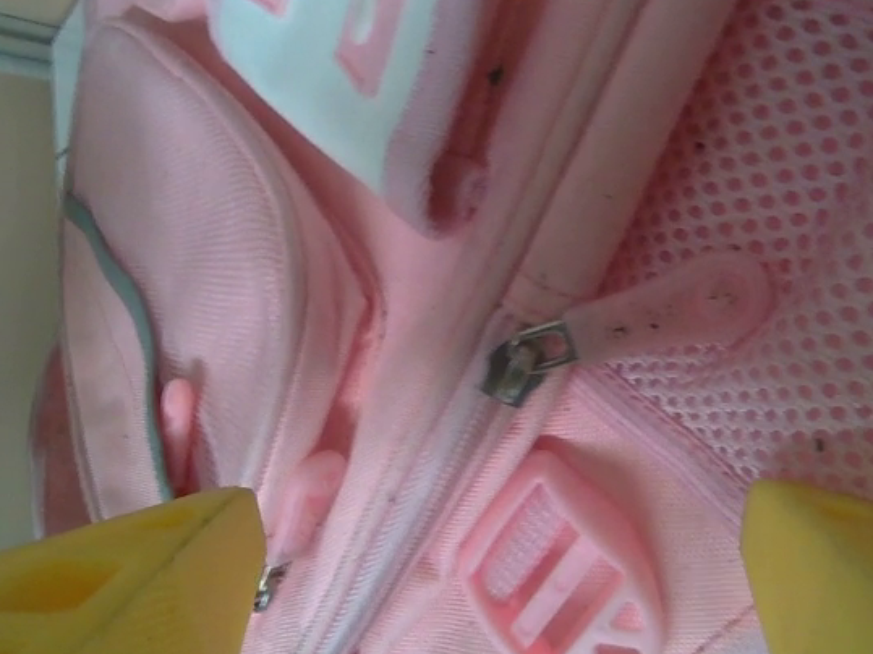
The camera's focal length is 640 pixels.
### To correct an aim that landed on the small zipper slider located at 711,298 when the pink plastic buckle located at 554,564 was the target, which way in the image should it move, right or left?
Left

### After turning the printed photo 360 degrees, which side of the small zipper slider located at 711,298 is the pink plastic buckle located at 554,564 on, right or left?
Left

